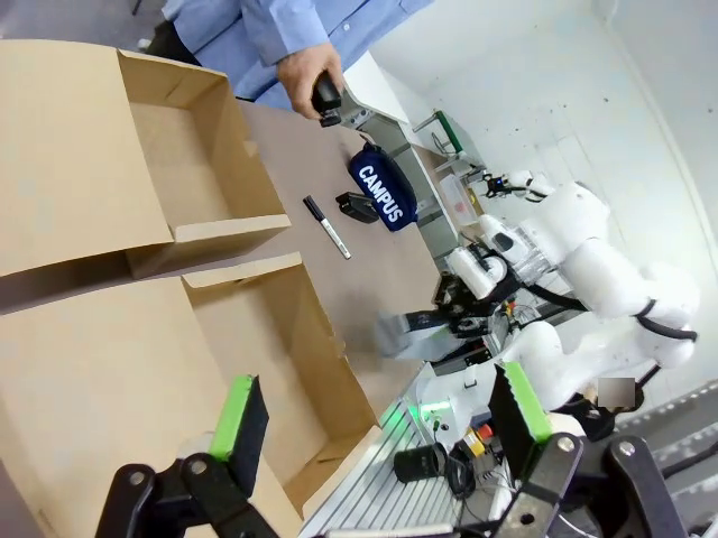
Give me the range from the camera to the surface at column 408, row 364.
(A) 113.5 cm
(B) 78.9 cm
(B)
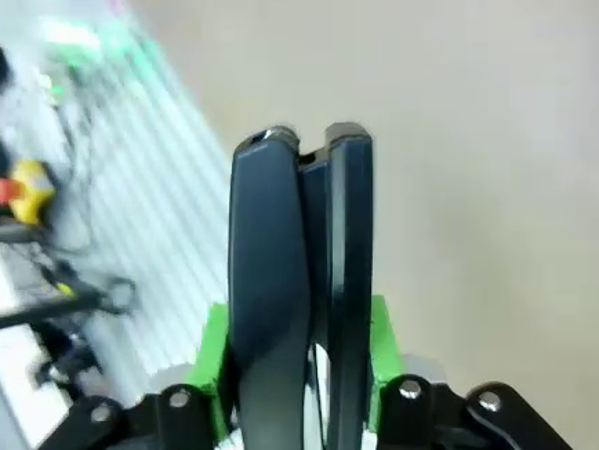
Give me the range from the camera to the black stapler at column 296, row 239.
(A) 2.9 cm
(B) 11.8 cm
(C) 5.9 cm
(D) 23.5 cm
(B)
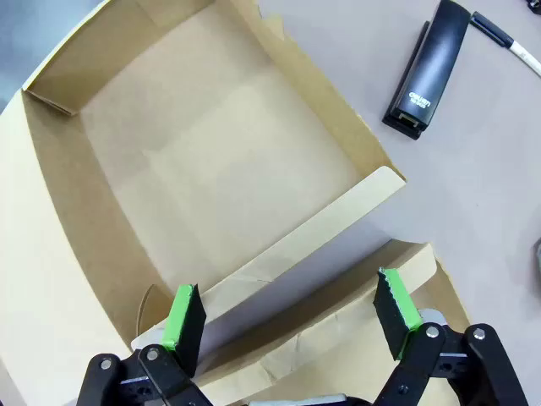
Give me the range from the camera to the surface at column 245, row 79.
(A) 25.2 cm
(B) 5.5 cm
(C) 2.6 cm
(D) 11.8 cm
(A)
